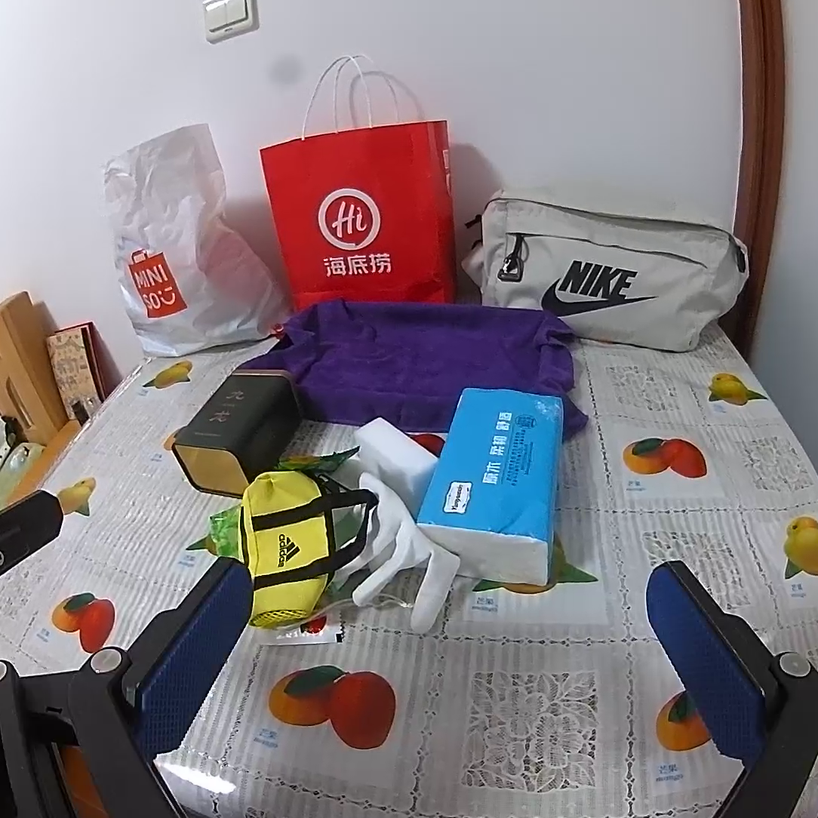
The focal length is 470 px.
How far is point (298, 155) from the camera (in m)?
0.499
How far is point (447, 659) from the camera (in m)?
0.274
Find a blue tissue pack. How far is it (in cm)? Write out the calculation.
Pixel: (493, 489)
Edge pixels: (431, 478), (555, 491)
Size in pixels = √((555 − 431)² + (491 − 478)²) = 125 px
Actual size ≈ 8.7 cm
Depth = focal length × actual size ÷ size in pixels = 470 × 8.7 ÷ 125 = 32.7 cm
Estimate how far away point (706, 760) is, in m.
0.196
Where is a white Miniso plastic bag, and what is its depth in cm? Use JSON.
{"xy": [195, 284], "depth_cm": 52.9}
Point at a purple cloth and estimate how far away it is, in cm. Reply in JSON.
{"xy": [401, 363], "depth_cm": 54.9}
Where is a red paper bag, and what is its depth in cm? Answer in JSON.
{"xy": [363, 206], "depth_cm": 53.6}
